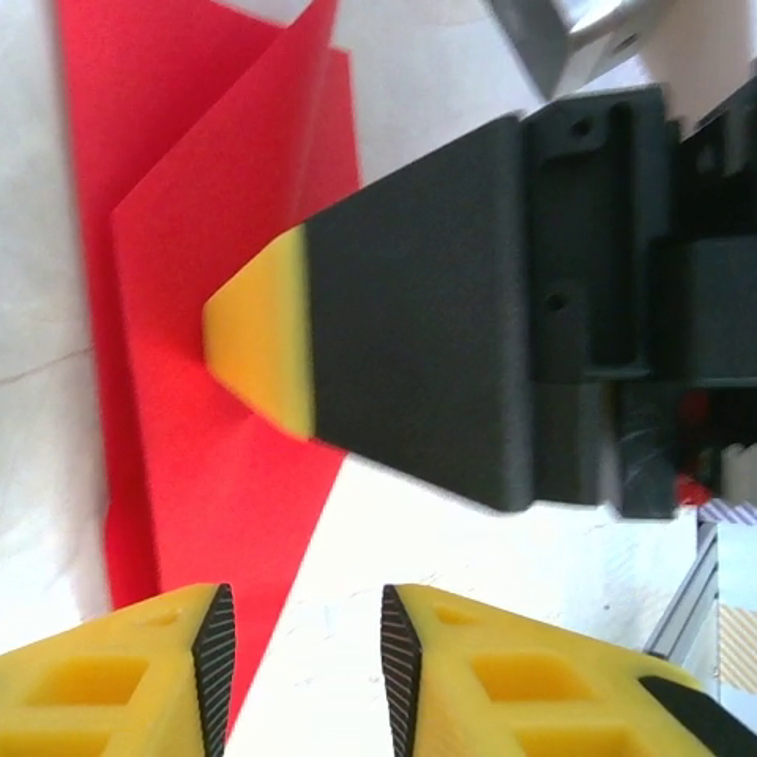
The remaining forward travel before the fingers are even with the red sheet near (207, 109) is 9.1 cm.
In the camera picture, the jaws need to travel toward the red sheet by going up.
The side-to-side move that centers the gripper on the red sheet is 2.3 cm left.
